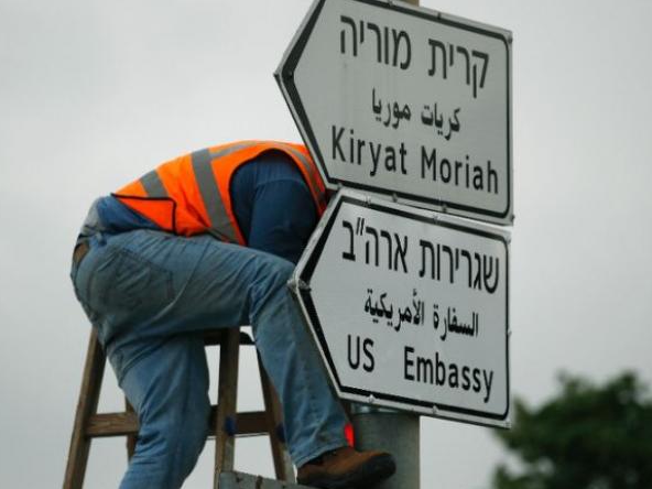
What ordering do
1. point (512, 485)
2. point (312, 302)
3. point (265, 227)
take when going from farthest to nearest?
1. point (512, 485)
2. point (265, 227)
3. point (312, 302)

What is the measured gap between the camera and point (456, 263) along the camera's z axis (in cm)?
938

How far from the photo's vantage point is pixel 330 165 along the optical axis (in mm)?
8972

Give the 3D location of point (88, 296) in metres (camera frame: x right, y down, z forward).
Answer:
(-0.76, 0.17, 11.30)

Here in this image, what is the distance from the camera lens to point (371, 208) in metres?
9.02

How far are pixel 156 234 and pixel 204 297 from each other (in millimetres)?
457

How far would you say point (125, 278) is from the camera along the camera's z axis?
1105 centimetres

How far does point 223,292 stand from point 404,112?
147cm

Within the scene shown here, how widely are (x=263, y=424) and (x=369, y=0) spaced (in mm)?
2937

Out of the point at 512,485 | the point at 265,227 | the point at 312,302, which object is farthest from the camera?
the point at 512,485

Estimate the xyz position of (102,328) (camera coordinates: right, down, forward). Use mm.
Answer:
(-713, 269, 11340)

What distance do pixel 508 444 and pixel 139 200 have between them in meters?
54.7

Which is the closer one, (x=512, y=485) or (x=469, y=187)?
(x=469, y=187)

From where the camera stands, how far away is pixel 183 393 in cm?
1104

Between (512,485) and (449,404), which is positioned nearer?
(449,404)

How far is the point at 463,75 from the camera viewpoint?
31.8 ft

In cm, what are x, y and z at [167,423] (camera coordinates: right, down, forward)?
(-49, 55, 1092)

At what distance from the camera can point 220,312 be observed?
10668 mm

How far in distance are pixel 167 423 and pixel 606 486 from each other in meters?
58.2

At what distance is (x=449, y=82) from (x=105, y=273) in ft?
6.23

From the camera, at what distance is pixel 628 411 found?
71.2 m

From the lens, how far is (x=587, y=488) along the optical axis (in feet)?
224

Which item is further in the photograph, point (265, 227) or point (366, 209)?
point (265, 227)
